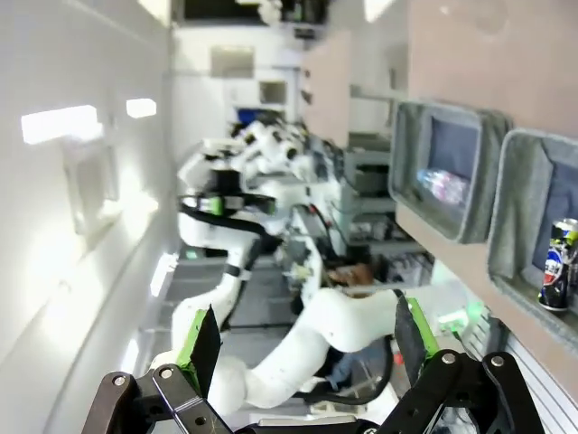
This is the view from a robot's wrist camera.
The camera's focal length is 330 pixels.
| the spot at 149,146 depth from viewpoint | 13.8 ft |
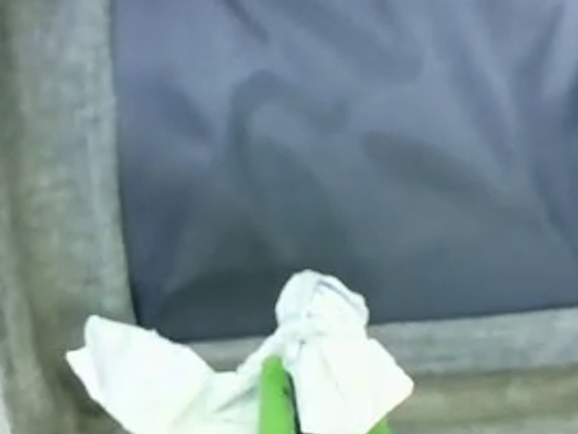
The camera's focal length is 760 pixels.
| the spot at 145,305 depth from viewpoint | 0.9 ft |
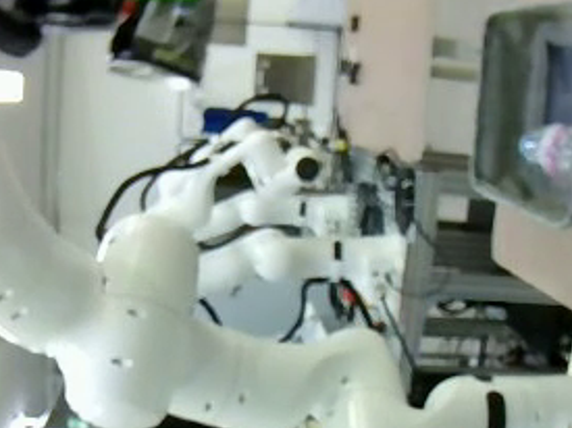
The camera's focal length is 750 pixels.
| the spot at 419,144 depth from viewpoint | 6.2 ft |
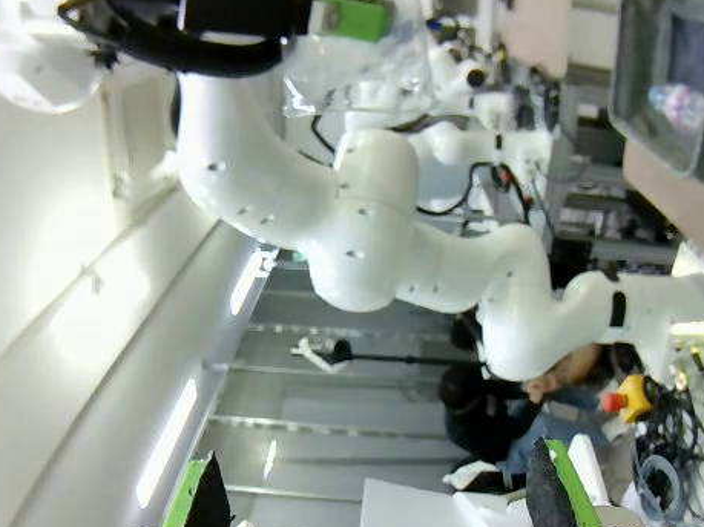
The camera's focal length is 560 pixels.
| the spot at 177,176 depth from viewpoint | 11.2 ft |
